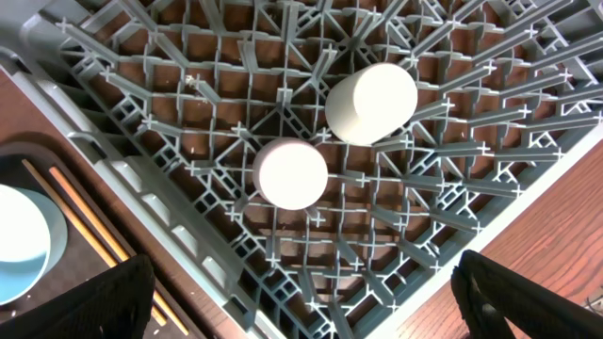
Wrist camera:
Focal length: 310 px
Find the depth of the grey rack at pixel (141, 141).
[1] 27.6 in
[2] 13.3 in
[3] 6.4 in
2
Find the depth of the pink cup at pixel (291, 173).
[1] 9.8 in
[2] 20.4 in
1
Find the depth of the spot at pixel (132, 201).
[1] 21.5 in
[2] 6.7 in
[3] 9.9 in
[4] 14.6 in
3
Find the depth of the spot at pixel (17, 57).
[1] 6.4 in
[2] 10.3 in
2
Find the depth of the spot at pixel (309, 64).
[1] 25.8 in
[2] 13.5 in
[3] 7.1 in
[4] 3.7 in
2
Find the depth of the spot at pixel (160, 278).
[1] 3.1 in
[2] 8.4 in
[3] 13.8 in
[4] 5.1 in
3
